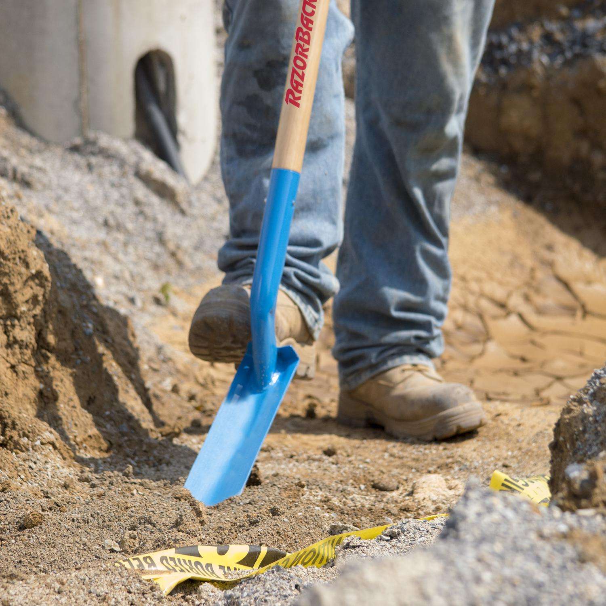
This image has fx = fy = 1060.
Who's farther from the camera here, the work boot at pixel 412,404 or the blue shovel blade?

The work boot

need distance the dark pipe opening at pixel 157,107 to the point at 502,76
(Unit: feet)

5 feet

Straight-line distance, the blue shovel blade at pixel 240,430 to the point at 41,386 in feet?

1 foot

Quick one: depth of the dark pipe opening in feet?

11 feet

